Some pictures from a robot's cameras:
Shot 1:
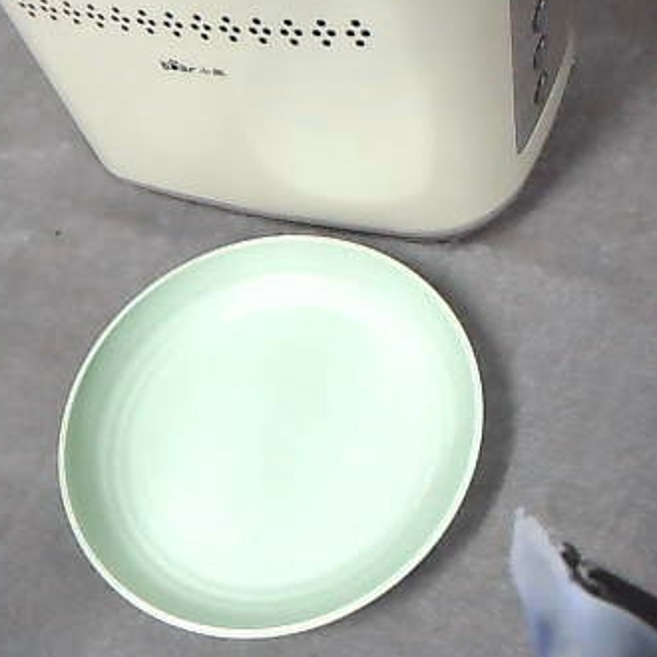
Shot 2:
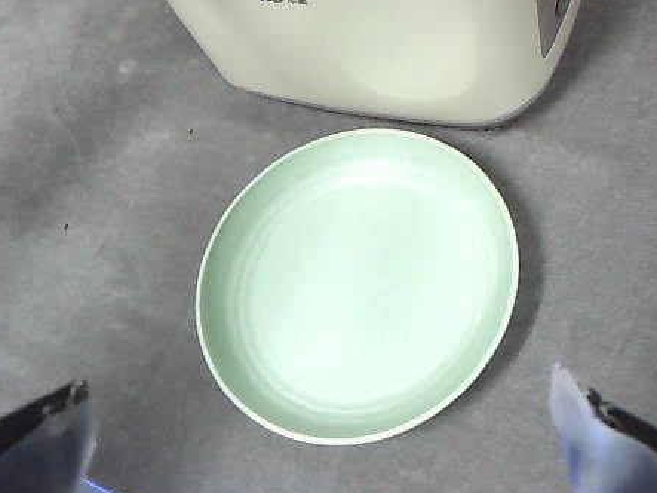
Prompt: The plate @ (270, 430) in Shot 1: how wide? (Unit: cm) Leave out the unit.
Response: 19.8

